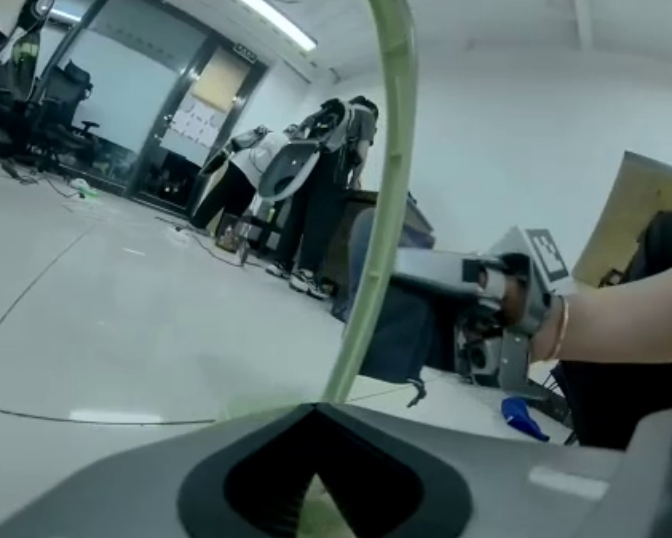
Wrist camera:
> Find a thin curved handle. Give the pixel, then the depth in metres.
395,174, 0.14 metres
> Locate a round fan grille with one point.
I can't see the round fan grille here.
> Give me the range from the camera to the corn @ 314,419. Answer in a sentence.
The camera can't see the corn from here.
